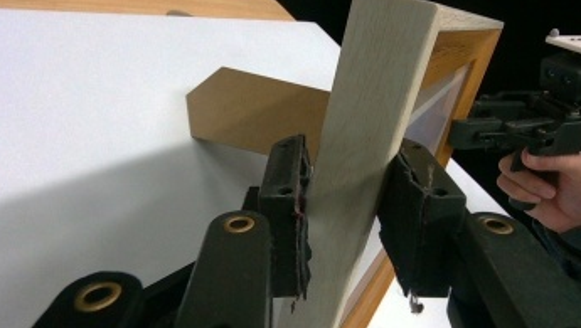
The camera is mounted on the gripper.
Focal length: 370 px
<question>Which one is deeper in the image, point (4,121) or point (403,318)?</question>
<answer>point (403,318)</answer>
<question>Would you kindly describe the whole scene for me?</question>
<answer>A black gripper has its two fingers on either side of the edge of a light wooden frame, with a flat brown piece sticking out behind it. Below is a white surface with a wooden tabletop beyond it. On the right, a person's hand is holding a black device against a dark background.</answer>
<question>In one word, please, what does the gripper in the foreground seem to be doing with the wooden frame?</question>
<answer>Grasping</answer>
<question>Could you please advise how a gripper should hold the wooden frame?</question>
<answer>Grip the wooden edge firmly but gently, and avoid pressing on the panel inside the frame.</answer>
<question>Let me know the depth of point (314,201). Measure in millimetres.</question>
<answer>roughly 100 mm</answer>
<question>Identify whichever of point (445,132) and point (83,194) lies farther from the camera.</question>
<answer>point (445,132)</answer>
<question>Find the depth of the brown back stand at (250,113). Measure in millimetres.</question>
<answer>roughly 263 mm</answer>
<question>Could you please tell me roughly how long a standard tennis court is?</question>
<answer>A standard tennis court is about 23.8 metres (78 feet) long.</answer>
